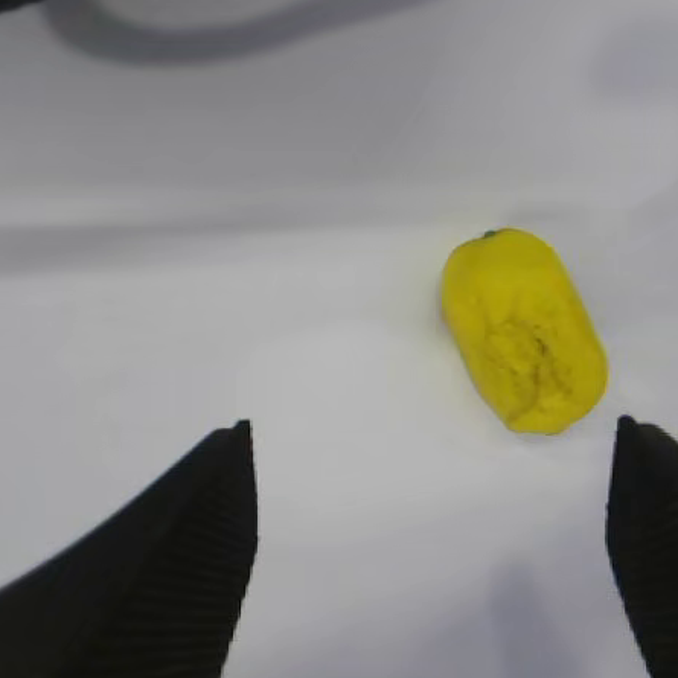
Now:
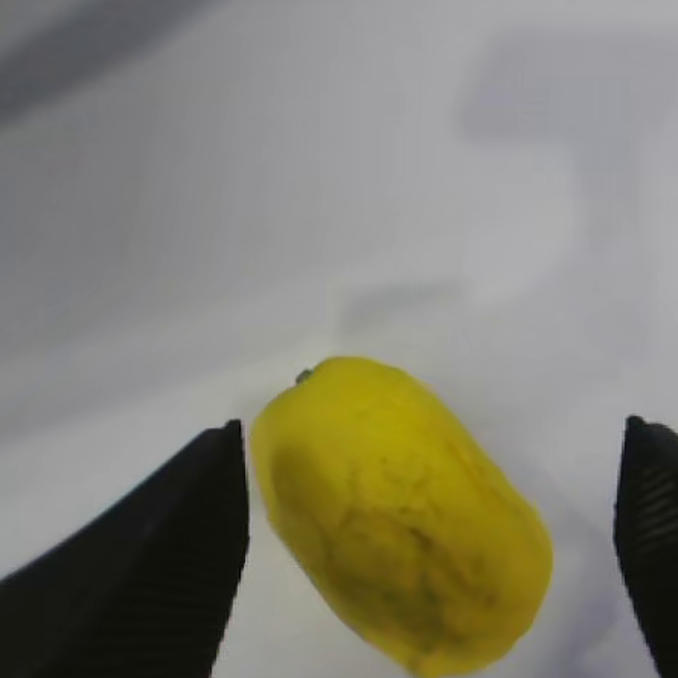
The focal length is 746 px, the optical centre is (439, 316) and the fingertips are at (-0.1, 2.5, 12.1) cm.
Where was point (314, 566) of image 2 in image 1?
[474, 344]
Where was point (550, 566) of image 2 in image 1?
[605, 385]
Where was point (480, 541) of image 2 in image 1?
[573, 358]
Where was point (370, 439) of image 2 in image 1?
[529, 281]
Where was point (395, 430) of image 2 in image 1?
[543, 280]
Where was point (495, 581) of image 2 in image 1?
[574, 383]
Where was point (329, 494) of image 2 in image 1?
[500, 304]
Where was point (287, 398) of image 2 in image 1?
[479, 243]
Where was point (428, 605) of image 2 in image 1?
[533, 385]
